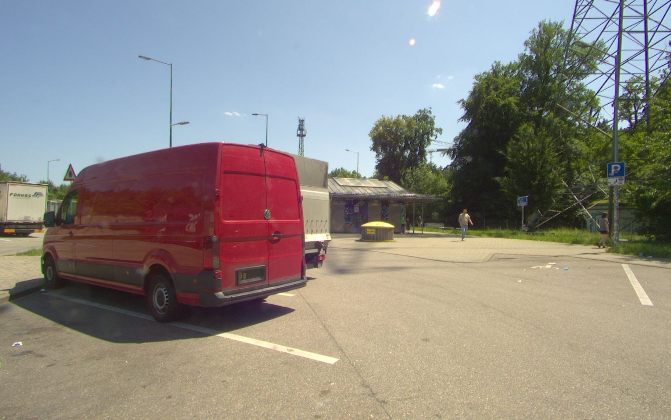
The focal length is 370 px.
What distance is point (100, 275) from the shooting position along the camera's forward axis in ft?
21.6

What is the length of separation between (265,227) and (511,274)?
24.9ft

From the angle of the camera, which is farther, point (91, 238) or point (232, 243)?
point (91, 238)

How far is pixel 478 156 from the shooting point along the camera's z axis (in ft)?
198

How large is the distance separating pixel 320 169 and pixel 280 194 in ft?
12.1

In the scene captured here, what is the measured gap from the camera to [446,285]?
846cm

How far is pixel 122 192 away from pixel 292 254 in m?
3.10

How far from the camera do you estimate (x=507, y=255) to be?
50.1ft

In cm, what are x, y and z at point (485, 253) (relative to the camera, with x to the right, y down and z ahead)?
(636, 178, 1595)

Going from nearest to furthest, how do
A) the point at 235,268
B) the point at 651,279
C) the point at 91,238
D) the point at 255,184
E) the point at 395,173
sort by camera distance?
the point at 235,268, the point at 255,184, the point at 91,238, the point at 651,279, the point at 395,173

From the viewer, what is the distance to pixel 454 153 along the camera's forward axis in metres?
53.0

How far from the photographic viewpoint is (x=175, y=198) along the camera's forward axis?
5.33 meters

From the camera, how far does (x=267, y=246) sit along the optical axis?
5.48 metres

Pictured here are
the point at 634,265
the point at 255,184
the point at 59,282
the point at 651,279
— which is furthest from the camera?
the point at 634,265

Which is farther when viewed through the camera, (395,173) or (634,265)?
(395,173)

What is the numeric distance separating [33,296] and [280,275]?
5311mm

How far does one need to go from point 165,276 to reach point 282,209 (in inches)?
76.8

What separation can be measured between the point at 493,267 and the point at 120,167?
34.1 ft

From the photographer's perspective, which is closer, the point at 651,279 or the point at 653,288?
the point at 653,288

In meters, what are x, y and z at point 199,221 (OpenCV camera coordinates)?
(-1.83, 0.15, 4.96)

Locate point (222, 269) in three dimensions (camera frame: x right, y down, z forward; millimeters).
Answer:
(-1487, 752, 4877)

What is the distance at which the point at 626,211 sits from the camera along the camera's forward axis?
116ft

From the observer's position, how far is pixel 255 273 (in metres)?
5.32
